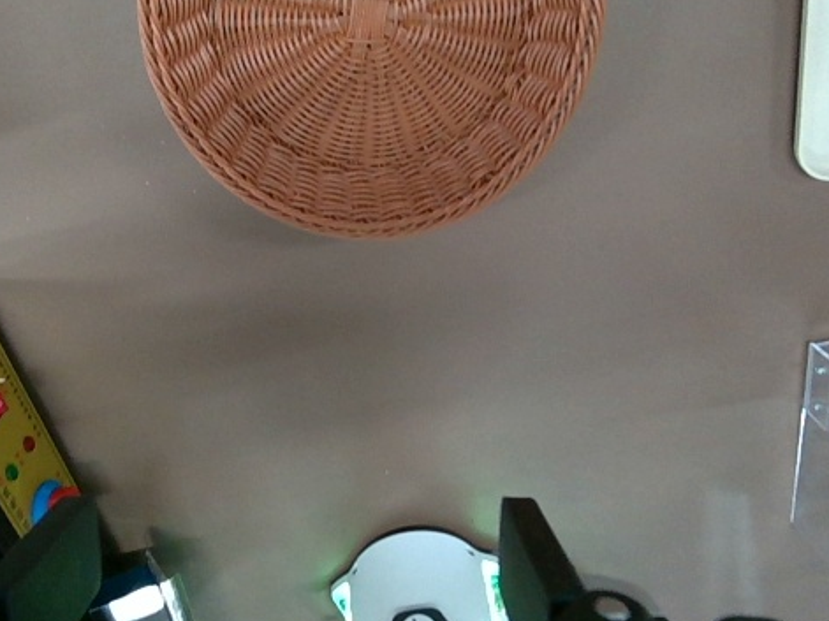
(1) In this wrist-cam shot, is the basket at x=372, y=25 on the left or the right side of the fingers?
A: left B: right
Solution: B
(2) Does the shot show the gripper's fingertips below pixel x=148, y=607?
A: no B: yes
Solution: A
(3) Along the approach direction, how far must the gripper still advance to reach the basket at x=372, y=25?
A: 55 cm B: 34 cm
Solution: B
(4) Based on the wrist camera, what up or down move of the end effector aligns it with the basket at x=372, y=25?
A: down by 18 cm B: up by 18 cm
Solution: B
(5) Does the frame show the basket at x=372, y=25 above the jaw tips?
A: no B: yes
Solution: B
